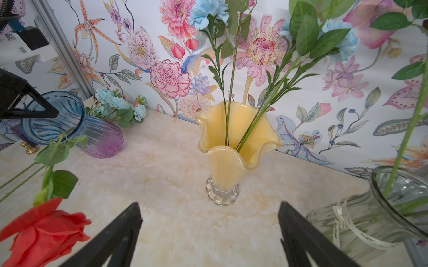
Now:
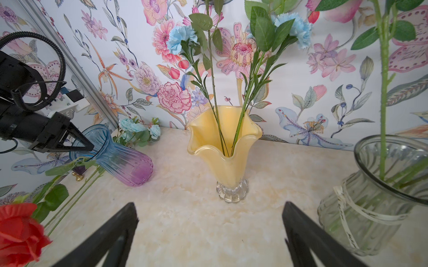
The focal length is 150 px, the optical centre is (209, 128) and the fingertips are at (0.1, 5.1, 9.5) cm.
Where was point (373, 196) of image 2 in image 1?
[371, 221]
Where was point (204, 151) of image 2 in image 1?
[219, 152]
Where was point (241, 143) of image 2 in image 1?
[263, 150]
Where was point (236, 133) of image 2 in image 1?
[246, 135]
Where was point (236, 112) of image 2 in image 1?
[250, 113]
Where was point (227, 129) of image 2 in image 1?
[235, 128]
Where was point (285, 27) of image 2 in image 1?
[336, 35]
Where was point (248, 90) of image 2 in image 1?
[270, 92]
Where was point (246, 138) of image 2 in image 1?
[267, 146]
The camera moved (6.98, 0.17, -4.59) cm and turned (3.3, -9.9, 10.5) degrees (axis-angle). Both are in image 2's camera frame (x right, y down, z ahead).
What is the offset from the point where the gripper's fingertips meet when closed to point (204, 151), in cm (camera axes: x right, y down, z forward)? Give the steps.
Same point in image 1: (219, 152)
Lens distortion: small
Corrected for the turn = (219, 152) rotated by (-3.3, 9.9, -10.5) degrees = (251, 157)
Disparity in x = 251 - 204 = 47 px
Pixels from centre = 251 - 209 = 42 px
Depth = (focal length * move right - pixels from centre * move ahead) / disparity = (150 * 6.98 - 42 * (-4.59)) / 47 = (1047 - (-192.78)) / 47 = 1239.78 / 47 = 26.4 cm
Right of the camera = (x - centre x) * depth / focal length = (204 - 209) * 26.4 / 150 = -0.9 cm
Down from the camera = (y - centre y) * depth / focal length = (151 - 128) * 26.4 / 150 = 4.0 cm
Offset = (right, down, depth) - fingertips = (-0.9, 4.0, 26.4) - (0.1, 5.1, 9.5) = (-1.0, -1.1, 16.9) cm
Would the fingertips close on that exact spot? no
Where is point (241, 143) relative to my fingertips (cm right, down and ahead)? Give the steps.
Same point in image 1: (263, 150)
Lens distortion: small
Corrected for the turn = (263, 150) rotated by (-3.3, 9.9, -10.5) degrees = (299, 147)
Disparity in x = 299 - 241 = 58 px
Pixels from centre = 299 - 209 = 90 px
Depth = (focal length * move right - pixels from centre * move ahead) / disparity = (150 * 6.98 - 90 * (-4.59)) / 58 = (1047 - (-413.1)) / 58 = 1460.1 / 58 = 25.2 cm
Right of the camera = (x - centre x) * depth / focal length = (241 - 209) * 25.2 / 150 = 5.4 cm
Down from the camera = (y - centre y) * depth / focal length = (143 - 128) * 25.2 / 150 = 2.5 cm
Offset = (right, down, depth) - fingertips = (5.4, 2.5, 25.2) - (0.1, 5.1, 9.5) = (5.3, -2.6, 15.7) cm
Would the fingertips close on that exact spot? no
